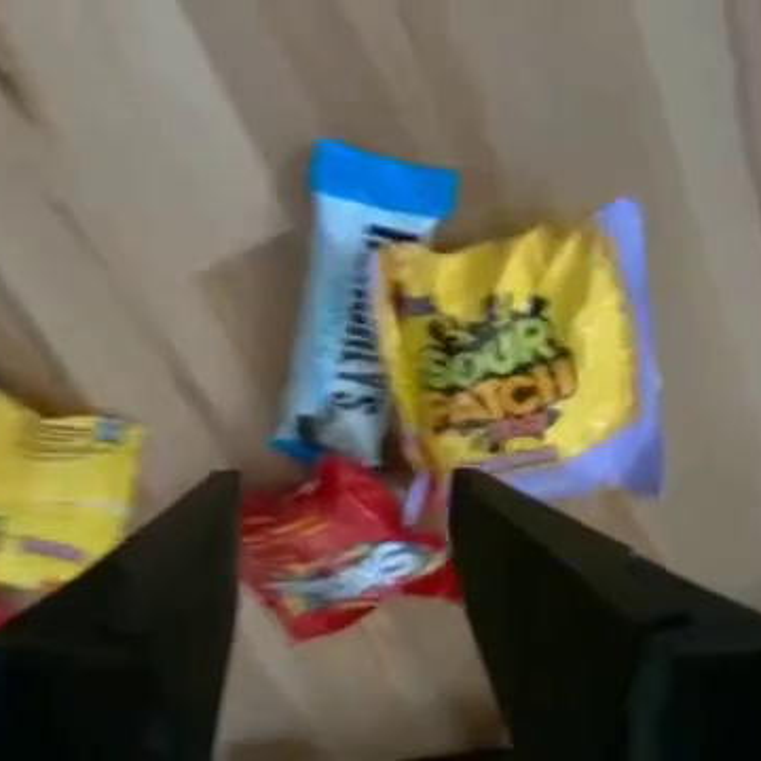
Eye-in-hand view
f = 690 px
gripper cam: up or down to line up with the red packet at (339, 554)?
[A] down [B] up
A
how far till the fingertips are even with the red packet at (339, 554)
[A] 38 mm [B] 74 mm [C] 144 mm [D] 279 mm
B
